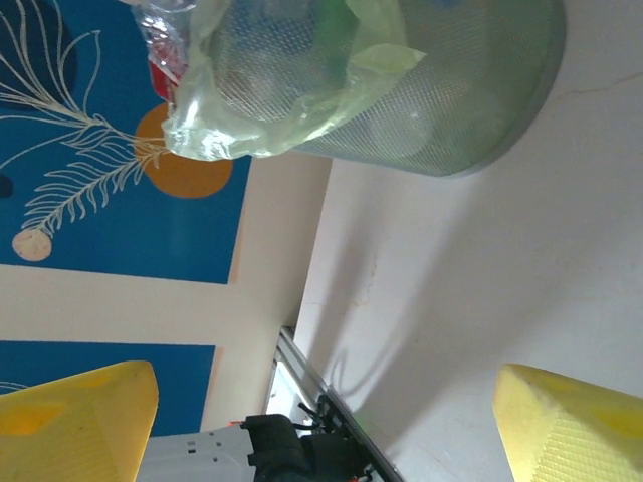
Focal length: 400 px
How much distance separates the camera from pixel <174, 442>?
42.1 cm
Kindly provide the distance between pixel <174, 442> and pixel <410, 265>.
32.8 cm
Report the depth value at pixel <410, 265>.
47.0 cm
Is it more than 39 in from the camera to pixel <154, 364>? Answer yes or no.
no
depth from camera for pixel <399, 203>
50.6 cm
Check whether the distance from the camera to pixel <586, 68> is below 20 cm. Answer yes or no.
no
